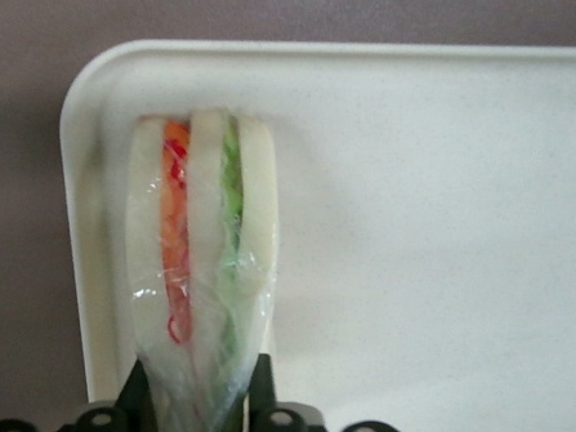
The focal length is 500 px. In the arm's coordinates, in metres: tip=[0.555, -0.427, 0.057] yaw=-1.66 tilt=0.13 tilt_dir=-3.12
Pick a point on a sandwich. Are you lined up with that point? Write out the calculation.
Sandwich: at (200, 290)
Spot straight below the gripper: (206, 378)
Offset right in the picture: about 0.001 m
Offset up in the picture: about 0.038 m
Picture right, in the arm's axes = (cos(yaw), sin(yaw)) = (cos(-1.66), sin(-1.66)) = (-0.089, -0.996)
Picture up, in the arm's axes = (-sin(yaw), cos(yaw)) = (0.996, -0.089)
Move = offset right * picture right + offset up * picture up = 0.001 * (-0.089, -0.996) + 0.038 * (0.996, -0.089) = (0.038, -0.004) m
Goal = tip + move = (0.555, -0.427) + (0.038, -0.004) = (0.593, -0.431) m
Distance to move = sqrt(0.038^2 + (-0.004)^2) = 0.038 m
Lined up (within 0.02 m)? 0.038 >= 0.02, so no
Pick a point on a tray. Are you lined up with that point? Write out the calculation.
Tray: at (445, 239)
Spot straight below the gripper: (206, 378)
Offset right in the picture: about 0.098 m
Offset up in the picture: about 0.027 m
Picture right, in the arm's axes = (cos(yaw), sin(yaw)) = (cos(-1.66), sin(-1.66)) = (-0.089, -0.996)
Picture up, in the arm's axes = (-sin(yaw), cos(yaw)) = (0.996, -0.089)
Move = offset right * picture right + offset up * picture up = 0.098 * (-0.089, -0.996) + 0.027 * (0.996, -0.089) = (0.018, -0.100) m
Goal = tip + move = (0.555, -0.427) + (0.018, -0.100) = (0.573, -0.527) m
Distance to move = sqrt(0.018^2 + (-0.100)^2) = 0.102 m
Lined up (within 0.02 m)? 0.102 >= 0.02, so no
